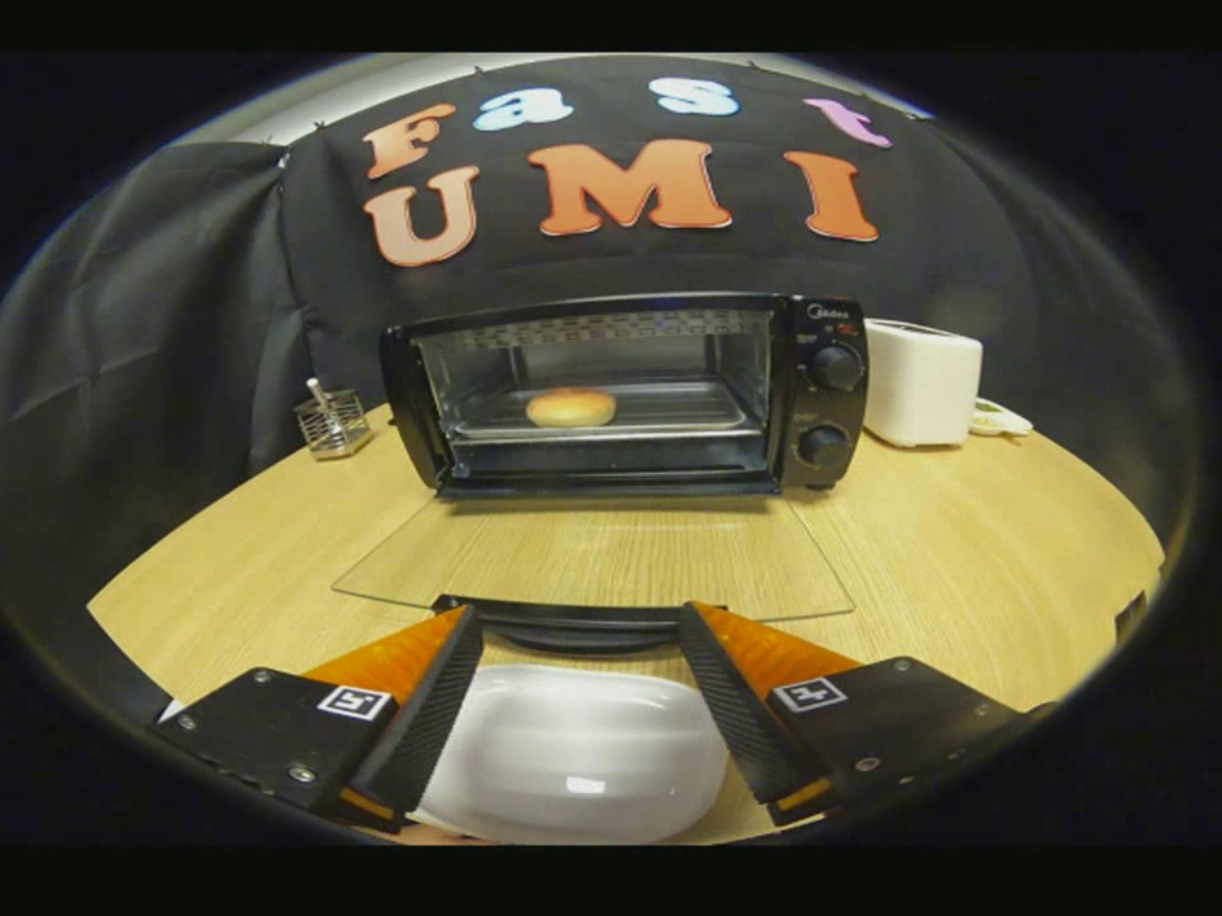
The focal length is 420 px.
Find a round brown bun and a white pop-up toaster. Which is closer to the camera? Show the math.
Round brown bun: pixel (569, 406), depth ~ 38.0 cm
White pop-up toaster: pixel (925, 360), depth ~ 34.3 cm
Compare the depths: 34.3 < 38.0
Answer: white pop-up toaster
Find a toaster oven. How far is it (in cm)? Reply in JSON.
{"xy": [713, 432], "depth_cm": 32.4}
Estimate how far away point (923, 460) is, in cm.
37.5
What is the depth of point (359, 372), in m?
1.12
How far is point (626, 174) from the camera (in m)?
0.67
